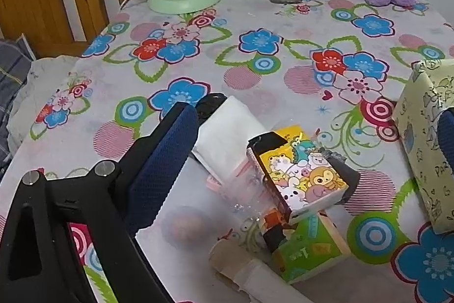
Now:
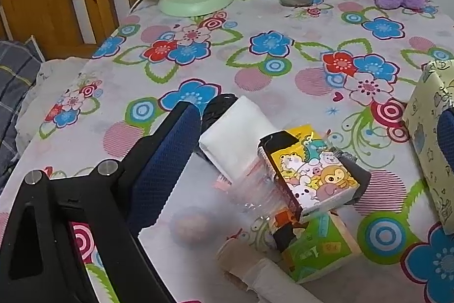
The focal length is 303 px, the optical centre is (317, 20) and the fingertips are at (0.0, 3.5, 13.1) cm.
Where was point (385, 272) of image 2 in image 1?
[376, 272]
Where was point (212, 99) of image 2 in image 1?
[202, 98]
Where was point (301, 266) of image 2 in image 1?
[292, 267]
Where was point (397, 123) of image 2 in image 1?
[386, 122]
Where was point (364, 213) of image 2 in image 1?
[354, 213]
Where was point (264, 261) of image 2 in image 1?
[255, 262]
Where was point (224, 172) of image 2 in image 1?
[214, 173]
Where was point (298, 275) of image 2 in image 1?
[288, 276]
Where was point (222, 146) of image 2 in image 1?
[212, 146]
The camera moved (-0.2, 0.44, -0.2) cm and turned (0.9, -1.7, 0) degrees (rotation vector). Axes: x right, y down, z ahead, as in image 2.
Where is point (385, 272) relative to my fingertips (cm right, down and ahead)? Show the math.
Same point in image 1: (376, 272)
Lens distortion: large, but it has little effect on this depth
Without the rotation = (376, 272) rotated by (-0.9, 1.7, 0) degrees = (386, 282)
Shift in y = 282 - 272 = 10 px
Pixels from centre = 282 - 20 = 262 px
Depth = (focal length * move down - pixels from centre * move ahead) / shift = (303 * 0.44 - 262 * (-0.2)) / 10 = (133.32 - (-52.4)) / 10 = 185.72 / 10 = 18.6 cm
Right of the camera: about 5.7 cm
Down from the camera: about 21.4 cm
Offset = (right, down, depth) - fingertips = (5.7, 21.4, 18.6) - (0.0, 3.5, 13.1) = (5.7, 17.9, 5.5) cm
Would closing now pinch that exact spot? no
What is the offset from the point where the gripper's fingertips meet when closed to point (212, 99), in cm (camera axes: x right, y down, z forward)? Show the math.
Same point in image 1: (202, 98)
Lens distortion: too large to triangulate
Depth by eye: about 33.6 cm
Right of the camera: about -12.4 cm
Down from the camera: about 9.4 cm
Offset = (right, down, depth) - fingertips = (-12.4, 9.4, 33.6) - (0.0, 3.5, 13.1) = (-12.4, 5.9, 20.5) cm
Would closing now pinch that exact spot? no
